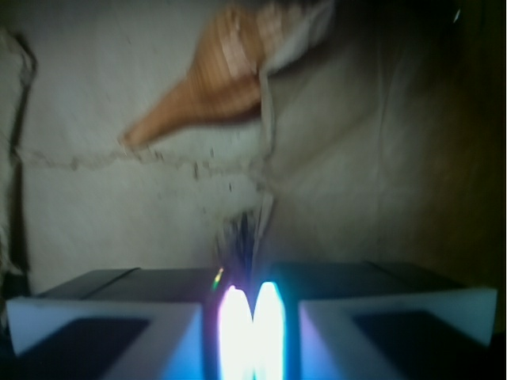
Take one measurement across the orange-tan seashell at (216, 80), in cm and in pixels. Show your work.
Real size ≈ 2.6 cm
Edge pixels: (192, 62), (253, 110)
Apparent size = √((253 - 192)² + (110 - 62)²) = 78 px
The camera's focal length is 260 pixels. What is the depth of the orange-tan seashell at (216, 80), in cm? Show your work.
Distance = focal length × real size / apparent size = 260 × 2.6 / 78 = 8.7 cm
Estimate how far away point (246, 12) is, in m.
0.080
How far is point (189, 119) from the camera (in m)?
0.099
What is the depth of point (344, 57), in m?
0.095
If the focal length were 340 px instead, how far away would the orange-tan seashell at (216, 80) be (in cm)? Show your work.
Distance = focal length × real size / apparent size = 340 × 2.6 / 78 = 11.3 cm
